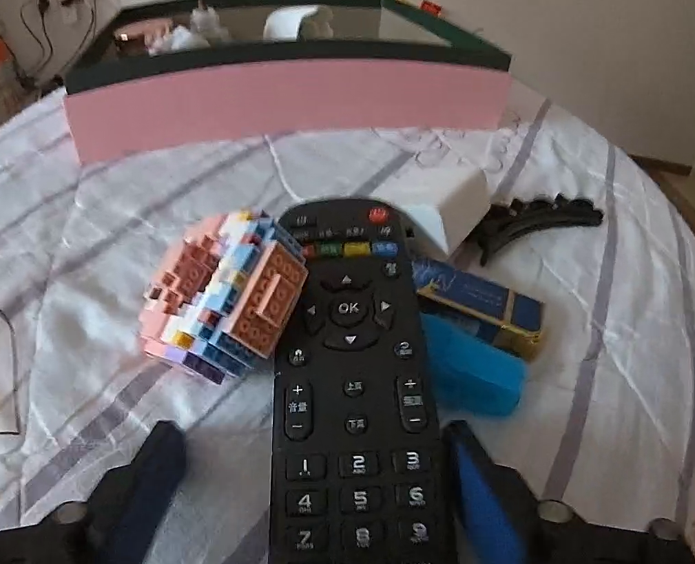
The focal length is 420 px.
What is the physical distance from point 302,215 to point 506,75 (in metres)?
0.201

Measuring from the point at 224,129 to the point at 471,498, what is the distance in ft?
0.723

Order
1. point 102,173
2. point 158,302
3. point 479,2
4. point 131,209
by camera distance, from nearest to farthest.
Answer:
point 158,302, point 131,209, point 102,173, point 479,2

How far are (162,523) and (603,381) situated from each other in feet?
0.508

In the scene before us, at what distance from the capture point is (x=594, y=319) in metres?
0.160

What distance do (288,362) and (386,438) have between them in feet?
0.108

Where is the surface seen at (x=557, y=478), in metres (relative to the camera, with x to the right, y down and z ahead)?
(0.067, 0.058, 0.110)

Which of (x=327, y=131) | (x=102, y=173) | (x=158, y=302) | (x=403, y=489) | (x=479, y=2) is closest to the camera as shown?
(x=403, y=489)

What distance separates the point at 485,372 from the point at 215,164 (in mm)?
165

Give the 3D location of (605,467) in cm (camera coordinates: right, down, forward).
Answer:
(8.8, 5.9, 11.2)

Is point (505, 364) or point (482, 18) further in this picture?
point (482, 18)

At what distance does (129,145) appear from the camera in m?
0.211

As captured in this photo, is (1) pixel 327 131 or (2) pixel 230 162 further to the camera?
(1) pixel 327 131

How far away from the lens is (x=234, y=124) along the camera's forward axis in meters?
0.226

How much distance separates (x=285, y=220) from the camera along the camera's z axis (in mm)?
148

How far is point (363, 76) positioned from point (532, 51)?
5.500 feet

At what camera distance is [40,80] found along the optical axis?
95.9 centimetres

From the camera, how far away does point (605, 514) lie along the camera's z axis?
10.1 centimetres

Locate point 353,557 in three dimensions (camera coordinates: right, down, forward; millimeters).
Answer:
(3, 59, 78)

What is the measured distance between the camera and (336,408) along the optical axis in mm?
102

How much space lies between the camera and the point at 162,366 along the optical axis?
0.124 m

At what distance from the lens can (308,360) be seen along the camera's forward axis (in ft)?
0.362

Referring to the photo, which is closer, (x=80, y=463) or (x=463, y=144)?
(x=80, y=463)
